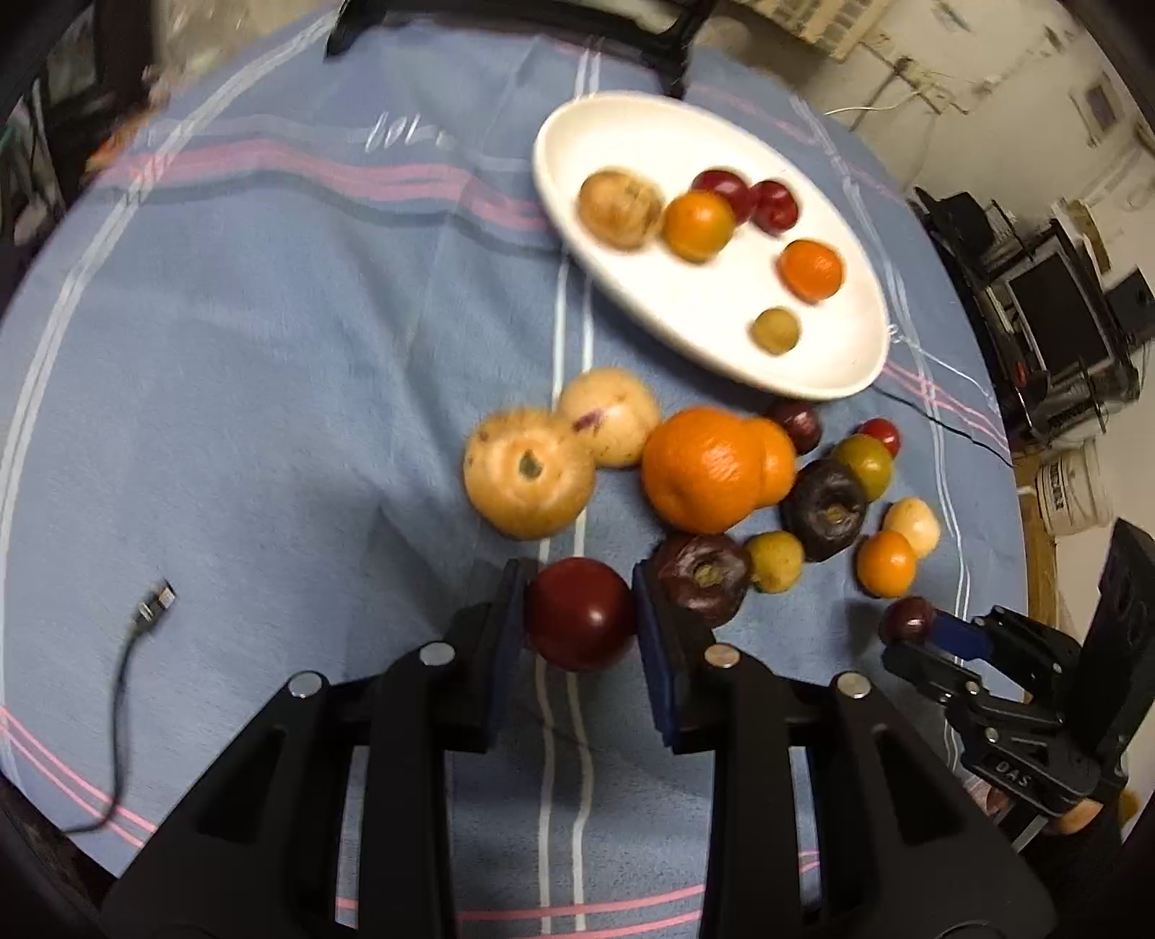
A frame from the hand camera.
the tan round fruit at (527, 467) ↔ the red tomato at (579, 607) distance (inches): 2.1
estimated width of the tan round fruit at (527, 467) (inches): 1.7
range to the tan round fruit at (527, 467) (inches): 5.7
